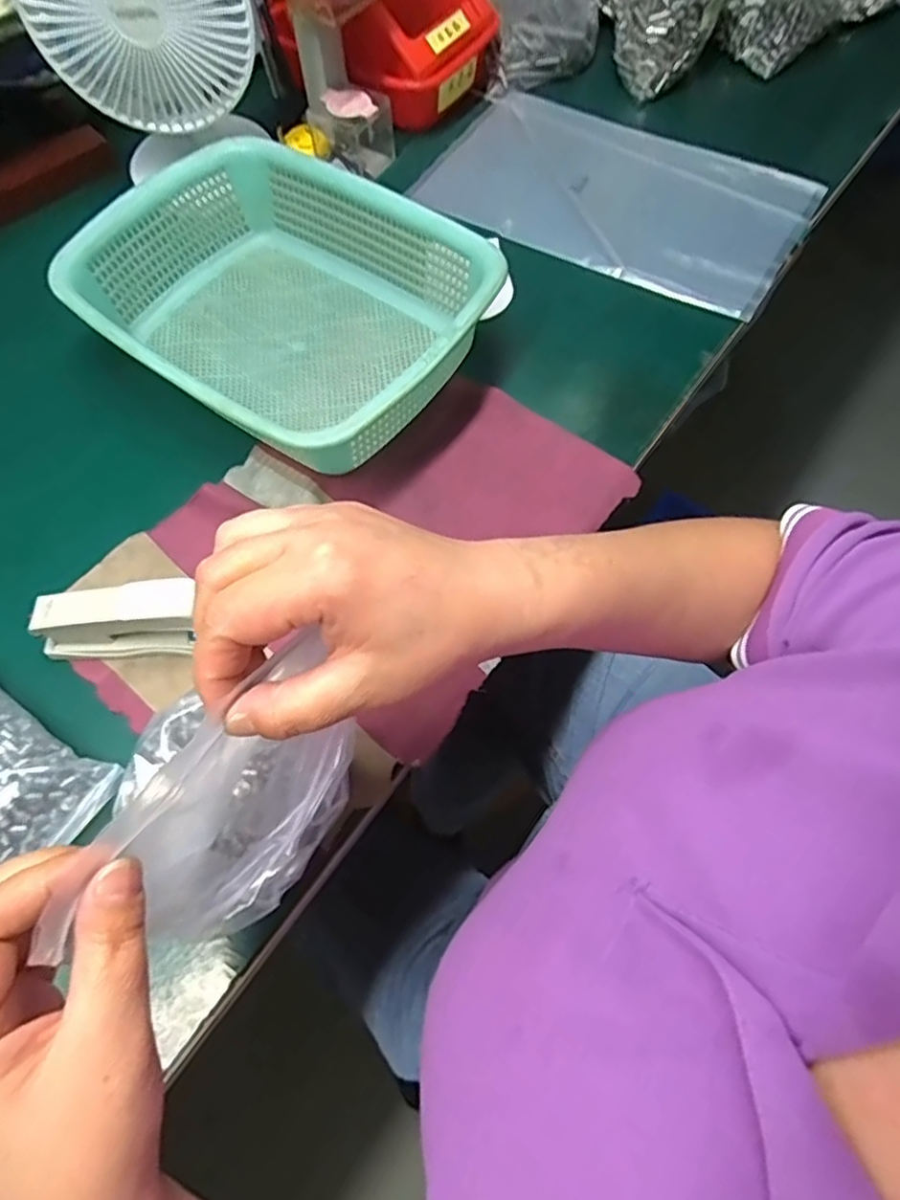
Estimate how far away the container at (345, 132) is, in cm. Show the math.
Edge pixels: (351, 85), (351, 171)
Actual size ≈ 8.1 cm
Apparent size = 171 - 85 = 86 px
Focal length ≈ 650 px
Depth = focal length × actual size / apparent size = 650 × 8.1 / 86 = 61.2 cm
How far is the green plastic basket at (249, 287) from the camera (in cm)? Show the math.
Edge pixels: (109, 203), (435, 398)
Actual size ≈ 28.9 cm
Apparent size = √((435 - 109)² + (398 - 203)²) = 380 px
Depth = focal length × actual size / apparent size = 650 × 28.9 / 380 = 49.4 cm
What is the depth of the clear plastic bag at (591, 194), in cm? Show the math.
Edge pixels: (445, 151), (790, 257)
Actual size ≈ 33.5 cm
Apparent size = √((790 - 445)² + (257 - 151)²) = 361 px
Depth = focal length × actual size / apparent size = 650 × 33.5 / 361 = 60.3 cm
